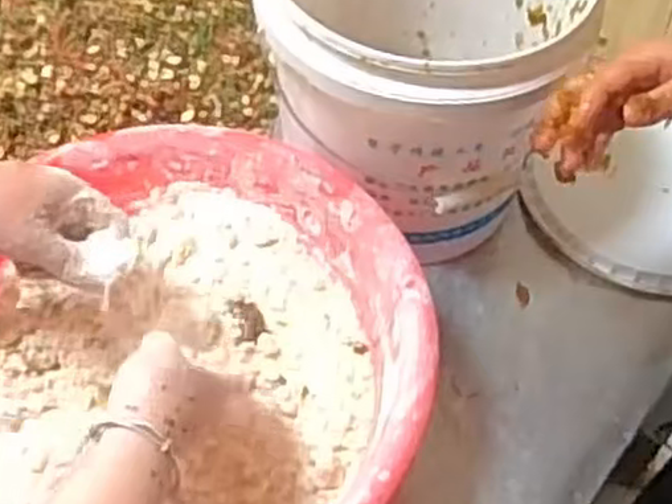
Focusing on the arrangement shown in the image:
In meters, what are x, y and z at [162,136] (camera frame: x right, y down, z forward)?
(-0.138, -0.092, 0.730)

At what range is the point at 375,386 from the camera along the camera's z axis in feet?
2.289

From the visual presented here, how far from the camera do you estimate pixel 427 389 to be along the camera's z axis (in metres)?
0.609

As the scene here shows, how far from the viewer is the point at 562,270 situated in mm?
833

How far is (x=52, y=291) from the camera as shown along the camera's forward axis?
23.68 inches

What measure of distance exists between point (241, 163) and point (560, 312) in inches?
12.13

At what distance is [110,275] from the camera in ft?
1.965

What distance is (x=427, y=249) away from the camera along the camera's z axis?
2.734 ft

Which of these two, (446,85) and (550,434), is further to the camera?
(550,434)

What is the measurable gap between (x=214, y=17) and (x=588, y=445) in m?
0.531

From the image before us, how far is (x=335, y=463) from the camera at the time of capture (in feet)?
2.235

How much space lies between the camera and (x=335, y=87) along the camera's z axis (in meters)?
0.639

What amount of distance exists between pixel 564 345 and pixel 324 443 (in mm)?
238

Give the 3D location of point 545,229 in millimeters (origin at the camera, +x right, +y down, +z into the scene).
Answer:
(195, -21, 855)

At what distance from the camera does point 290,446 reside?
68.9cm

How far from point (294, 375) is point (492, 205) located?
22.4 centimetres

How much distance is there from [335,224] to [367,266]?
0.045 metres

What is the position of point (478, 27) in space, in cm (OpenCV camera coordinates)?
(13.5, -21.2, 85.7)

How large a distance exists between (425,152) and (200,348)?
0.219 metres
